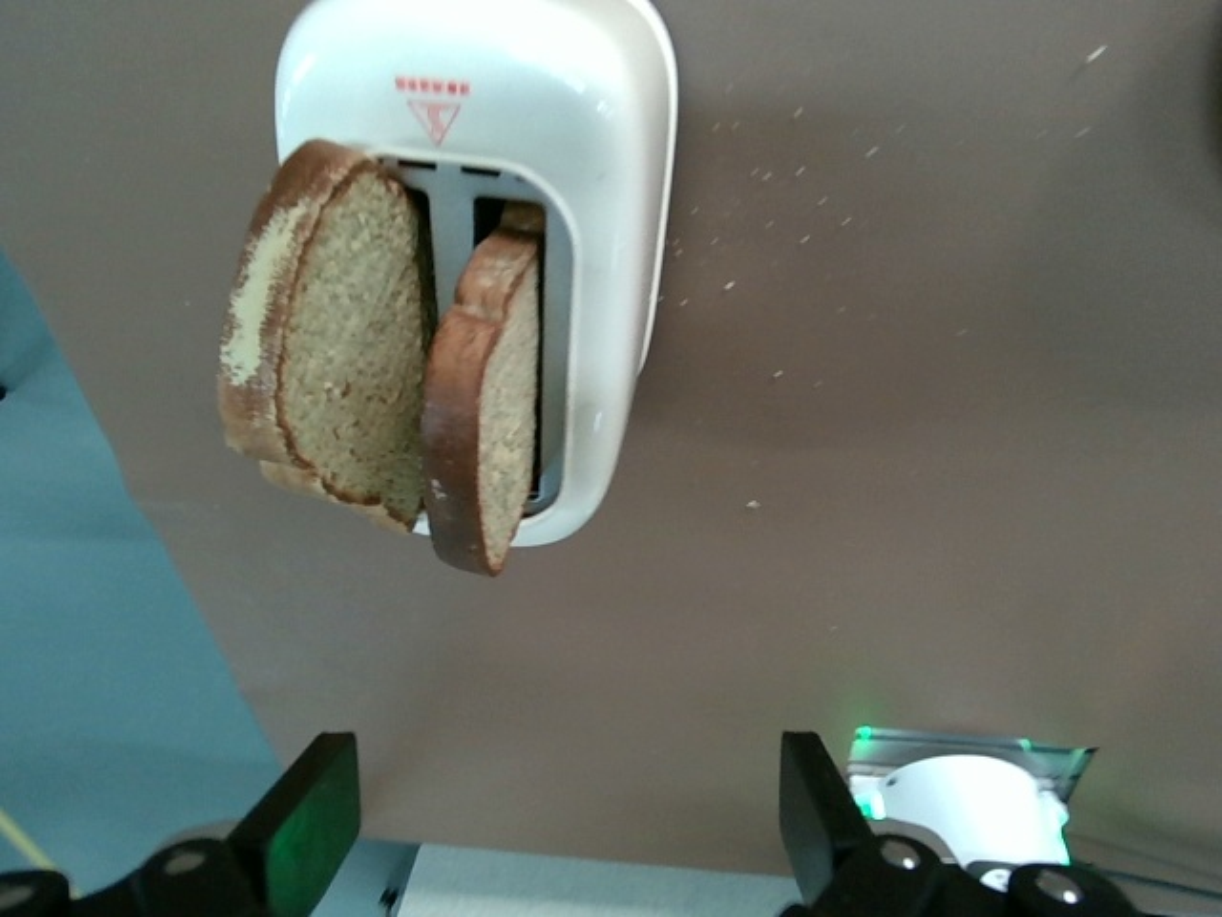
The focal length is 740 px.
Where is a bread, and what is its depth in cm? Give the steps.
Location: (329, 323)
Opposite edges: (316, 493), (340, 148)
Apparent span = sqrt((340 - 316)**2 + (493 - 148)**2) = 346 px
Real span ~ 10.4 cm
Depth = focal length * real span / apparent span = 740 * 10.4 / 346 = 22.2 cm
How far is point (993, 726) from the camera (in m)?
0.613
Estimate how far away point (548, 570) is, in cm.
56.8
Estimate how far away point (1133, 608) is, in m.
0.524
